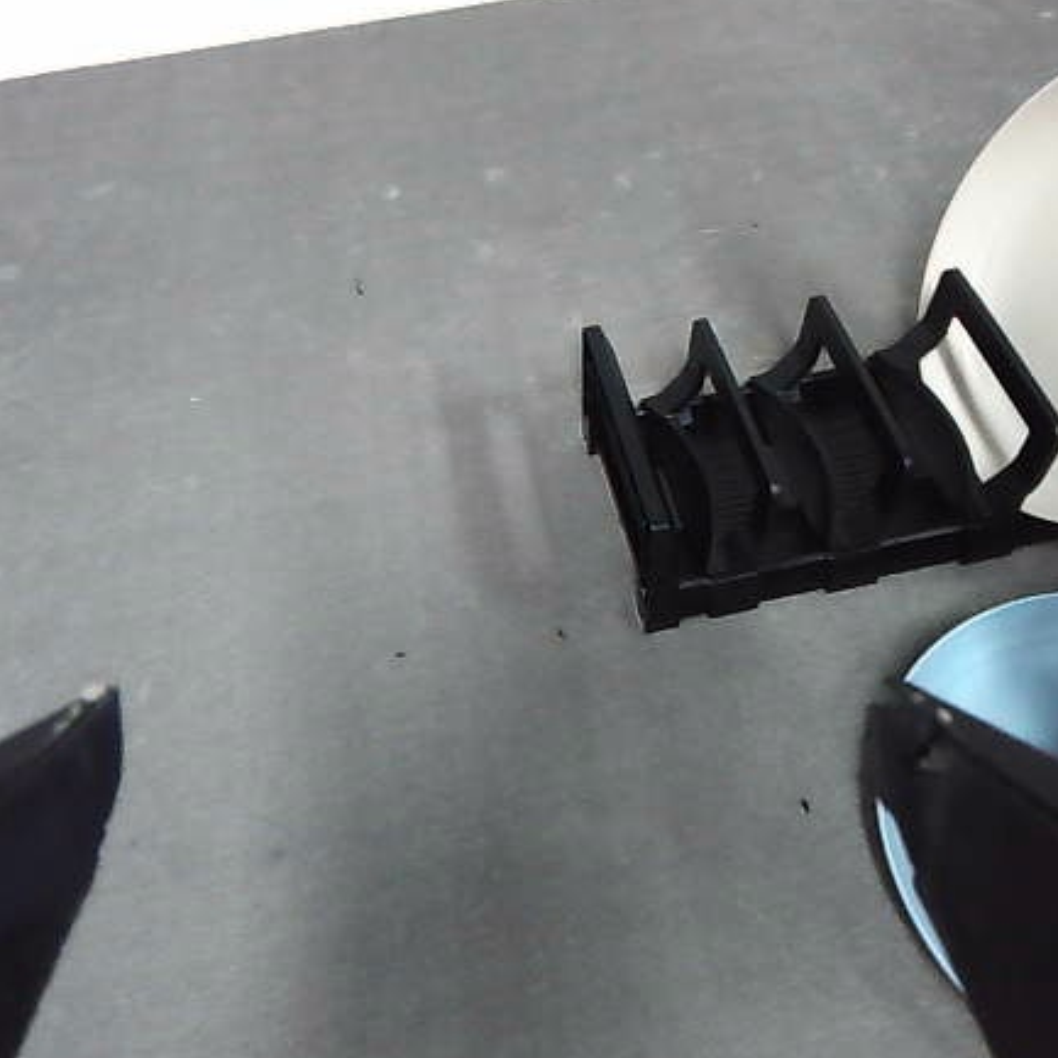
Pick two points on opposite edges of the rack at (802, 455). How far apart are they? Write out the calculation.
Actual size ≈ 12.6 cm
Edges: (801, 327), (857, 585)
Apparent size = √((857 - 801)² + (585 - 327)²) = 264 px
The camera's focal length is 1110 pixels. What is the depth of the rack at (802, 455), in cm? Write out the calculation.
Depth = focal length · actual size / apparent size = 1110 · 12.6 / 264 = 53.0 cm
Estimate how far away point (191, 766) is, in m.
0.475
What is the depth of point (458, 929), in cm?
42.8
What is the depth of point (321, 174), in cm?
71.5
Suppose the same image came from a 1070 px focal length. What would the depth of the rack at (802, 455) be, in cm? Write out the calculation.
Depth = focal length · actual size / apparent size = 1070 · 12.6 / 264 = 51.1 cm
